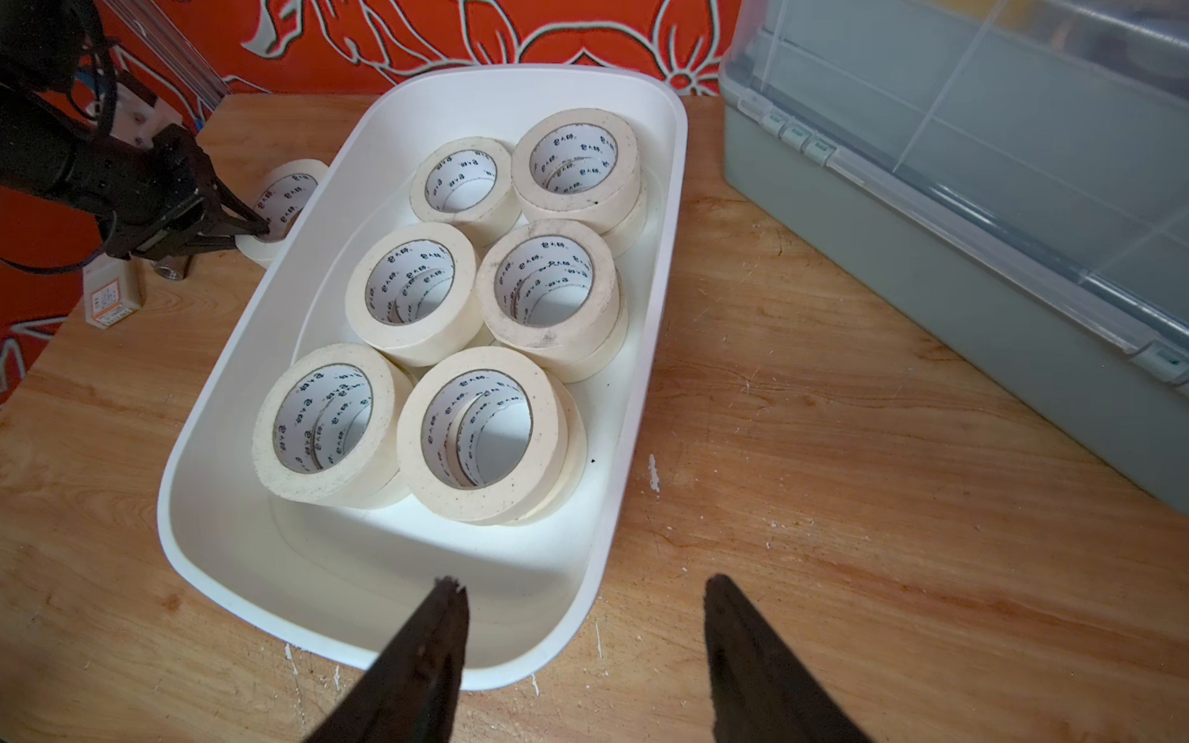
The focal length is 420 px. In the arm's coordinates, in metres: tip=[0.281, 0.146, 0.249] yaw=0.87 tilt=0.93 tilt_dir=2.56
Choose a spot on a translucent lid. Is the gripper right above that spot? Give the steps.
Translucent lid: pixel (963, 225)
Going straight down, the gripper lands at: (632, 590)
Gap right in the image ≈ 0.210 m
Gap up in the image ≈ 0.184 m
Image right, in the arm's axes = (cos(yaw), sin(yaw)) = (cos(0.87), sin(0.87)) = (0.645, 0.764)
Image up, in the arm's axes = (-sin(yaw), cos(yaw)) = (-0.764, 0.645)
Move = gap right × image right + gap up × image up = 0.210 × (0.645, 0.764) + 0.184 × (-0.764, 0.645) = (-0.005, 0.279) m
Target = tip + move = (0.281, 0.146) + (-0.005, 0.279) = (0.276, 0.425) m
Length of the move = √((-0.005)² + 0.279²) = 0.279 m
Lined up (within 0.02 m)? 0.279 ≥ 0.02, so no
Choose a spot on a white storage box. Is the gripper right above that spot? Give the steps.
White storage box: pixel (386, 580)
Going straight down, the gripper lands at: (632, 590)
Gap right in the image ≈ -0.187 m
Gap up in the image ≈ 0.003 m
Image right, in the arm's axes = (cos(yaw), sin(yaw)) = (cos(0.87), sin(0.87)) = (0.645, 0.764)
Image up, in the arm's axes = (-sin(yaw), cos(yaw)) = (-0.764, 0.645)
Move = gap right × image right + gap up × image up = -0.187 × (0.645, 0.764) + 0.003 × (-0.764, 0.645) = (-0.123, -0.141) m
Target = tip + move = (0.281, 0.146) + (-0.123, -0.141) = (0.158, 0.005) m
Length of the move = √((-0.123)² + (-0.141)²) = 0.187 m
Lined up (within 0.02 m)? 0.187 ≥ 0.02, so no
